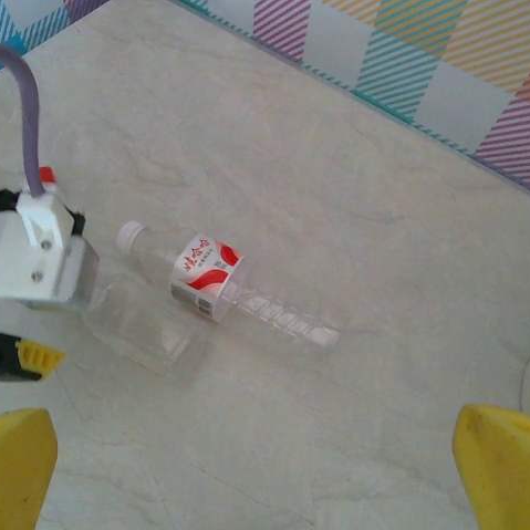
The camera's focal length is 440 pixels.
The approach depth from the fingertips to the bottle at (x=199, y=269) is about 10.5 in.
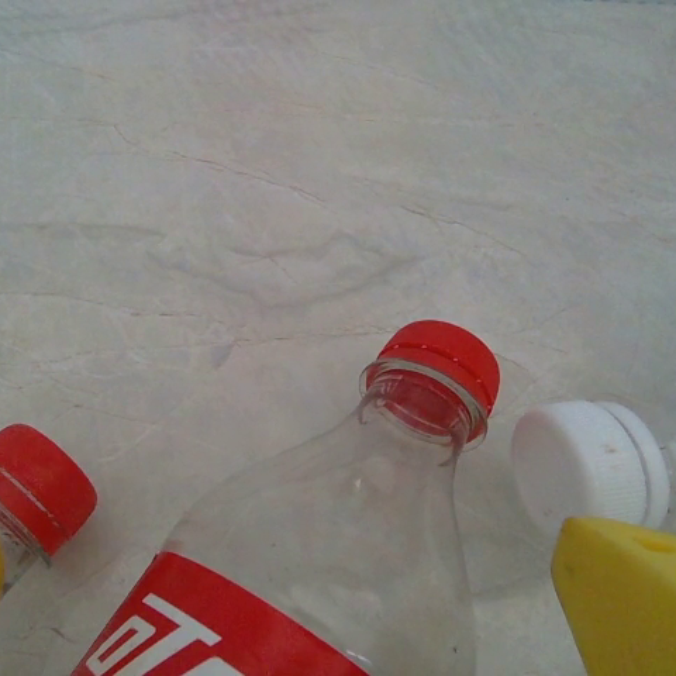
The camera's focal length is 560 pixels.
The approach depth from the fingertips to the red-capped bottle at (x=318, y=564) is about 0.3 in.
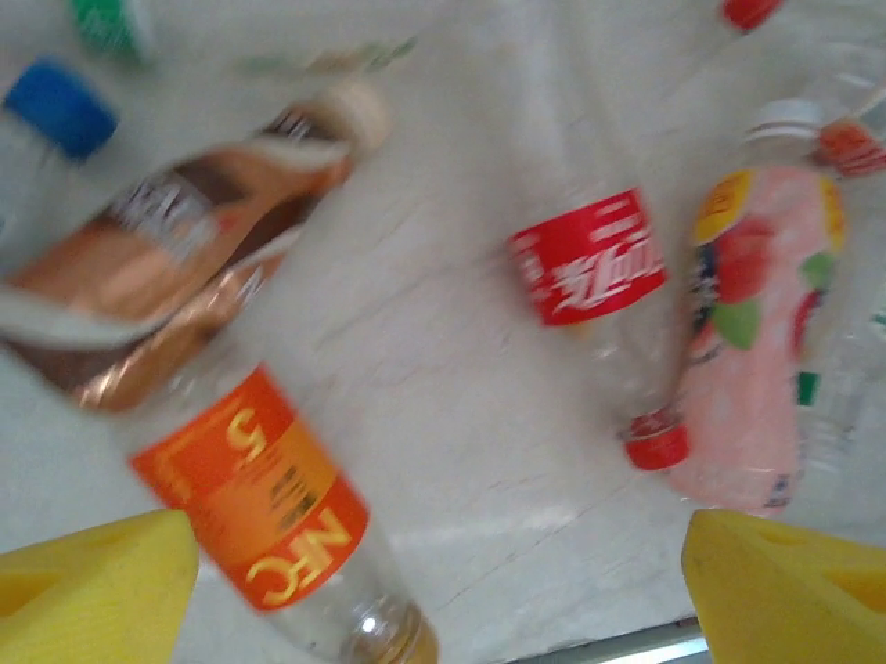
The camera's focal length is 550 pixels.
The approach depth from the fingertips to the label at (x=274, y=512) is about 2.7 in.
